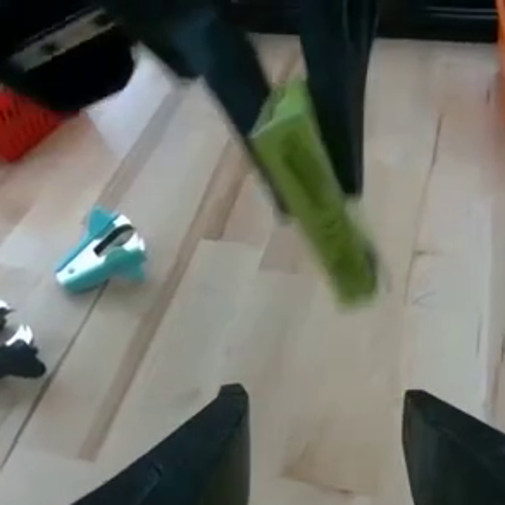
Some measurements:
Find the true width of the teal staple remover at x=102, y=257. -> 4.3 cm wide.
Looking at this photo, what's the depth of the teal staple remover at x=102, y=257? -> Maybe 32.7 cm.
